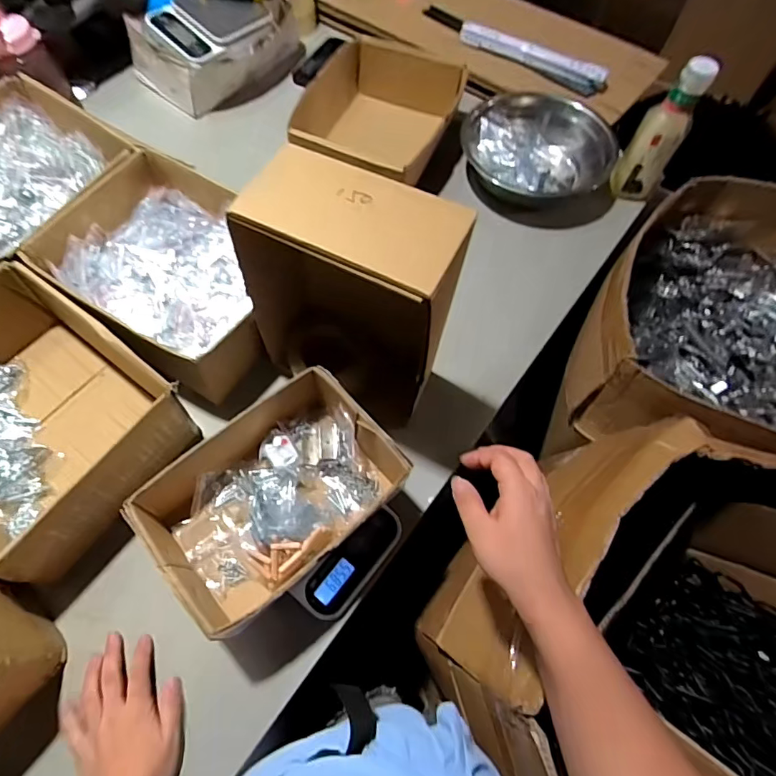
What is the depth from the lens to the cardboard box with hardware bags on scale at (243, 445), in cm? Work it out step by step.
Edges: (165, 579), (369, 416)
Real size across the view ≈ 28.7 cm
Apparent size = √((369 − 165)² + (579 − 416)²) = 261 px
Focal length ≈ 480 px
Distance from the camera = focal length × real size ÷ apparent size = 480 × 28.7 ÷ 261 = 52.8 cm
